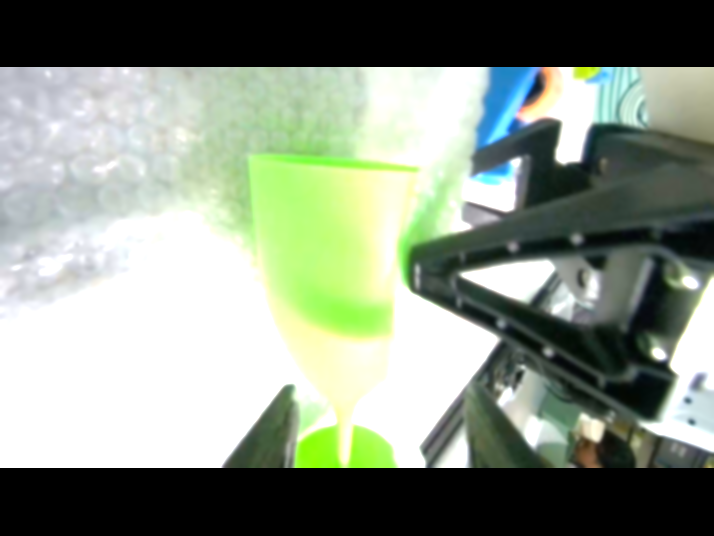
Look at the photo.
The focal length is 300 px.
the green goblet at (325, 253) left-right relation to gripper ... left
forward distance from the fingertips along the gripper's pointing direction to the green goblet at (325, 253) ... 21 mm
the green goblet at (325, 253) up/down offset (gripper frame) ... 37 mm up
